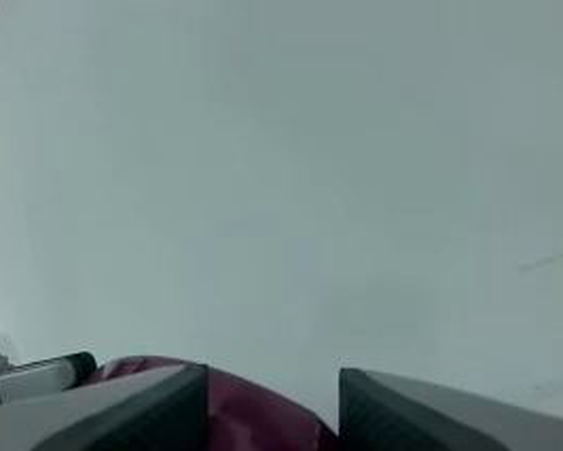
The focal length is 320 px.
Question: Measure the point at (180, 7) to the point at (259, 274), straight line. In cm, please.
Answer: 29.6 centimeters

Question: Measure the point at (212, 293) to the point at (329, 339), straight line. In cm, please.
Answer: 13.7 centimeters

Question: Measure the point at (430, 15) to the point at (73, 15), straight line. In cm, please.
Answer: 51.8 centimeters

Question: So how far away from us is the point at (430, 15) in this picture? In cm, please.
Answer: 19.0 centimeters

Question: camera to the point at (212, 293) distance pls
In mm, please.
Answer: 345 millimeters

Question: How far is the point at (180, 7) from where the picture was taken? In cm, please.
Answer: 29.0 centimeters

